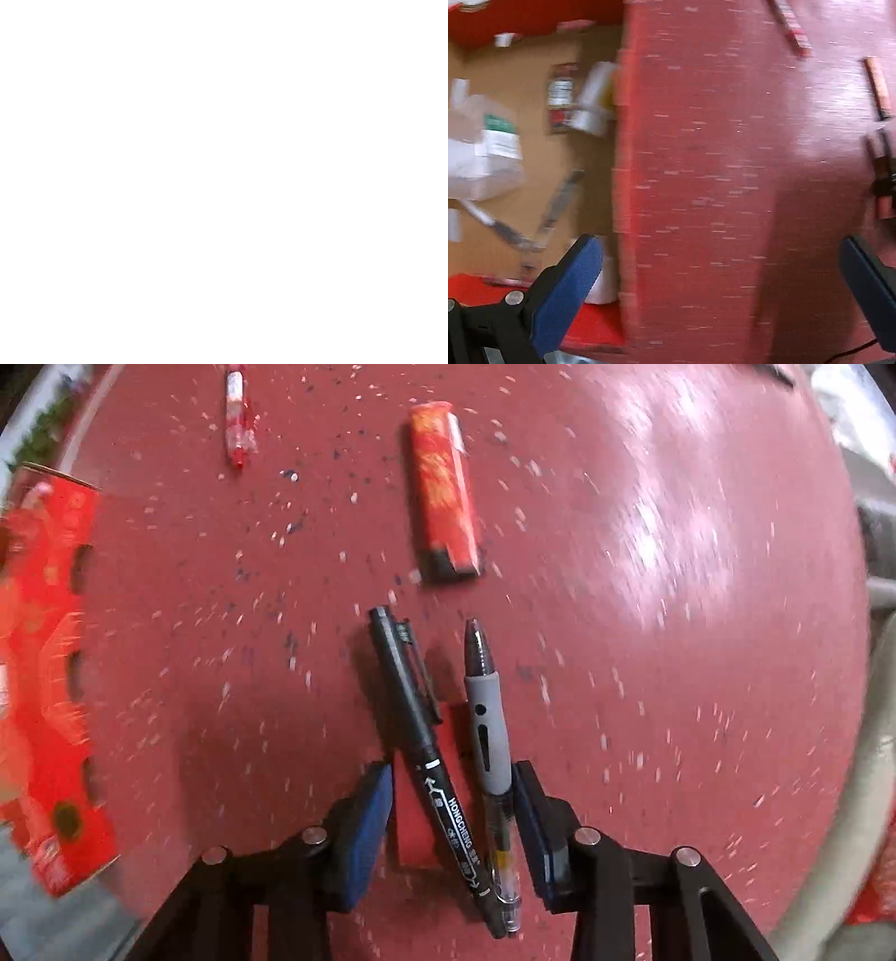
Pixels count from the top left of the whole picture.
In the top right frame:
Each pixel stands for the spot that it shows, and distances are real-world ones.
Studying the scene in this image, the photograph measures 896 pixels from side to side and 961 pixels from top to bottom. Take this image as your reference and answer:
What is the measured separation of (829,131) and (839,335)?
0.266m

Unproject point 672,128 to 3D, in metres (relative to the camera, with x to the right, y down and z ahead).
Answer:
(0.000, -0.054, 0.284)

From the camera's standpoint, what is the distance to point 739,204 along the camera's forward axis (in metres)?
0.283

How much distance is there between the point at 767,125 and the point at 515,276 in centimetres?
33.5

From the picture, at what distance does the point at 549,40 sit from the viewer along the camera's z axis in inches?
10.79

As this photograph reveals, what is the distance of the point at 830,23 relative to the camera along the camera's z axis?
0.899 ft

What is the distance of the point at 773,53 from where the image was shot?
28.0 cm

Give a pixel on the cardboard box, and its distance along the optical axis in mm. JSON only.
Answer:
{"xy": [512, 18], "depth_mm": 230}

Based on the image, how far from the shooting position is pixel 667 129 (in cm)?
28.4

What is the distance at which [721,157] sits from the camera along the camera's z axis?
28.3 cm

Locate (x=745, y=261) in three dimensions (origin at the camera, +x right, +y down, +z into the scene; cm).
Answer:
(7.5, 8.5, 28.3)

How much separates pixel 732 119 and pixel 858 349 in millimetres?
353

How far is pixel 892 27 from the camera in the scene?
270mm

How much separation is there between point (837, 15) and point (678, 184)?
29.8 cm

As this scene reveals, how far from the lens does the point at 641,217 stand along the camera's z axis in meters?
0.283
